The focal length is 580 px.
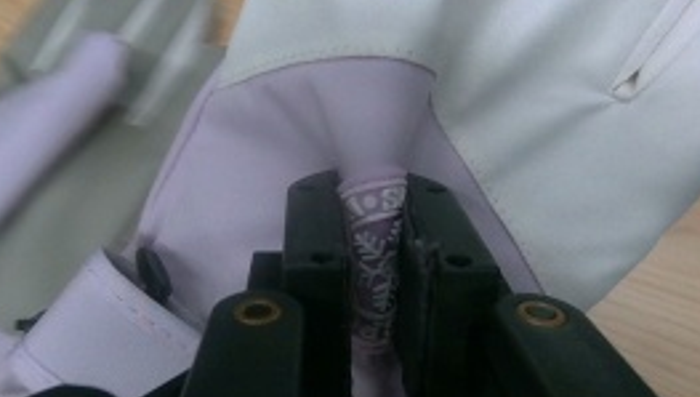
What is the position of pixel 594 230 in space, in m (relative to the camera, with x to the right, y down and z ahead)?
(0.048, 0.006, 0.117)

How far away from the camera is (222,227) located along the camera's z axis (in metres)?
0.10

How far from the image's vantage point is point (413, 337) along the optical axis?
85 millimetres

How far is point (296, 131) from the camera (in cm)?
10.1

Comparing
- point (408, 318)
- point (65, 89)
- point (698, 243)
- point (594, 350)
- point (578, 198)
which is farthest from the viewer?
point (698, 243)

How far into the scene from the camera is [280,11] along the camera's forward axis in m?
0.10

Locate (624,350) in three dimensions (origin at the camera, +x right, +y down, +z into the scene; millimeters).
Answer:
(109, 61, 238)

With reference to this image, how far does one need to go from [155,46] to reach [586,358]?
0.24 m

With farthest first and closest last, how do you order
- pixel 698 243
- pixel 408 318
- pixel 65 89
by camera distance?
1. pixel 698 243
2. pixel 65 89
3. pixel 408 318

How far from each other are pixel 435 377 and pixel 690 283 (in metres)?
0.21

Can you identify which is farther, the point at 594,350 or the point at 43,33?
the point at 43,33

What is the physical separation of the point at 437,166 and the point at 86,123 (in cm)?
16.4

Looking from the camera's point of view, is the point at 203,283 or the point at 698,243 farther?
the point at 698,243

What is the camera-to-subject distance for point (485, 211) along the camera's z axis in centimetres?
11.6

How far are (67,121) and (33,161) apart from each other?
0.02 metres

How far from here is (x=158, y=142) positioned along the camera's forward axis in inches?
9.65

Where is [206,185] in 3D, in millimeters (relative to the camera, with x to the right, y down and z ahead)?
(-27, -2, 105)

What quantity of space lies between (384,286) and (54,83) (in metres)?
0.17

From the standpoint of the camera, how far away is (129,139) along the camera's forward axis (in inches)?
9.56

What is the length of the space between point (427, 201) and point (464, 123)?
2.4cm

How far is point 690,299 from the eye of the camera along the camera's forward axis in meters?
0.25

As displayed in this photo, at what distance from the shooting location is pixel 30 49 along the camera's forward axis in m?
0.26
